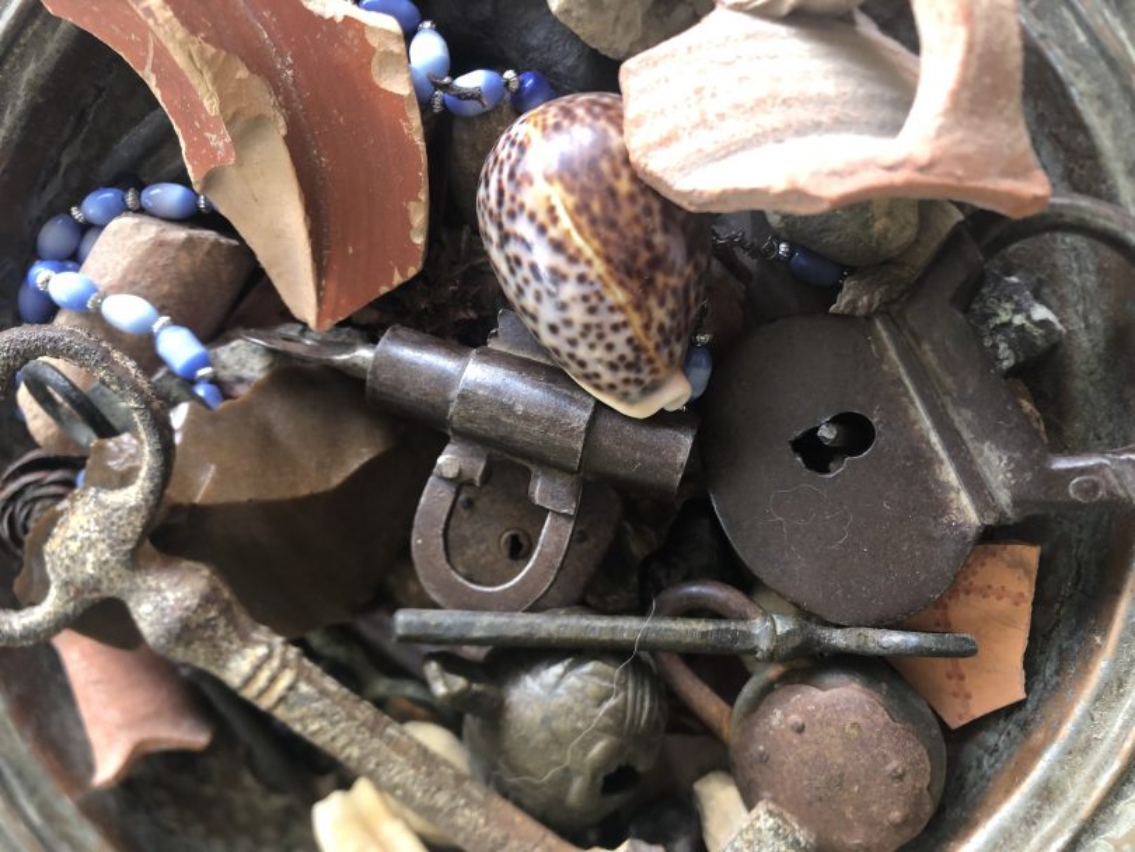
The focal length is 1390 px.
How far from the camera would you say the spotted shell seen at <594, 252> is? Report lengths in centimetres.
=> about 29.1 cm
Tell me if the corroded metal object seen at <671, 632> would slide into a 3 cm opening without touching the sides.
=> yes
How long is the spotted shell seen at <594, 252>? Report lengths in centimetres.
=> about 6.9 cm
